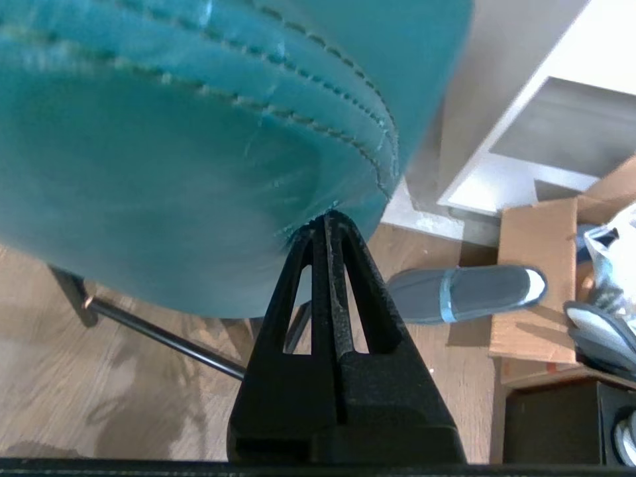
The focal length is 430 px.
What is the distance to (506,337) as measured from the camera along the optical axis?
0.717 m

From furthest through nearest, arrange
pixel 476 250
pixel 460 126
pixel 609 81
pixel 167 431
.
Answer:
pixel 476 250, pixel 460 126, pixel 167 431, pixel 609 81

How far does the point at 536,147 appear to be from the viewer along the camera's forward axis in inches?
38.21

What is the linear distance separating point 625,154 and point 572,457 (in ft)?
2.258

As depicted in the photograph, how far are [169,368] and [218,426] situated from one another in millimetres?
138

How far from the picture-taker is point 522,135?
3.209 feet

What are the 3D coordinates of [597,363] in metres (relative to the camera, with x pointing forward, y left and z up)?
(0.628, -0.393, -0.177)

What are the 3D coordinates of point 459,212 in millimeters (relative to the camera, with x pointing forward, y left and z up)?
(983, -315, 57)

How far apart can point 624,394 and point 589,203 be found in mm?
325

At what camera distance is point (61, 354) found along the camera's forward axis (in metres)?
0.749

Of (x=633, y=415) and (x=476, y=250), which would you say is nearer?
(x=633, y=415)

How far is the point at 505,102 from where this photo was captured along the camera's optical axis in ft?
2.162

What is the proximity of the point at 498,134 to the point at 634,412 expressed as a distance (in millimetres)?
424

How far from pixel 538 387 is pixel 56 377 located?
0.850 meters

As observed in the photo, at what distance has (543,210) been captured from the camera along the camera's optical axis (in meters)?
0.798

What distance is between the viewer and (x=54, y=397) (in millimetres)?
720

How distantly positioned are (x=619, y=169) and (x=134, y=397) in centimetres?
89.5

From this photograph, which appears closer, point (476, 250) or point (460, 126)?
point (460, 126)

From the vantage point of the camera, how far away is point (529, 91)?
60.8cm

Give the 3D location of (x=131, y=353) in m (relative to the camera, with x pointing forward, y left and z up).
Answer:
(0.769, 0.347, -0.214)

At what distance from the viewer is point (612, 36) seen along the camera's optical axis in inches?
23.98

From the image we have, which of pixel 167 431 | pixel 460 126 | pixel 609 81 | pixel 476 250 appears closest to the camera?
pixel 609 81

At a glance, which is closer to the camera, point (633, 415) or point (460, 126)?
point (633, 415)
